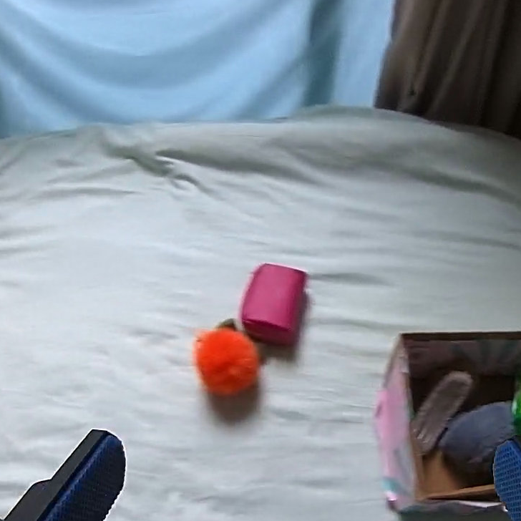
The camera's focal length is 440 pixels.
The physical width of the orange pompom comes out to 2.8 in.
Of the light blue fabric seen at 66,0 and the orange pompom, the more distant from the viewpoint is the light blue fabric.
